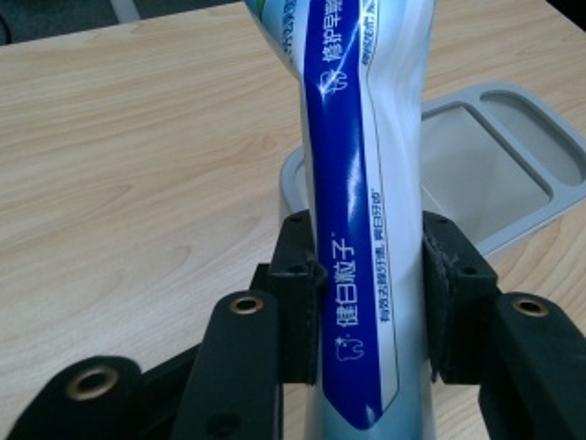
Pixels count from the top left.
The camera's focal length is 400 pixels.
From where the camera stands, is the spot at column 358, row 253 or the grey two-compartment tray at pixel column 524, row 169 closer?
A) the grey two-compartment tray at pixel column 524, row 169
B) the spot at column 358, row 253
B)
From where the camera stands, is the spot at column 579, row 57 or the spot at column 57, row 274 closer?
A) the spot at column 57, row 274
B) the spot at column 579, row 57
A)
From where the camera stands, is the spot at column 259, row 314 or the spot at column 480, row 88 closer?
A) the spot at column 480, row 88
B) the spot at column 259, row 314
B)
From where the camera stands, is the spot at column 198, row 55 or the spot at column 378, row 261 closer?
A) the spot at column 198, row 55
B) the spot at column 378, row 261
B)
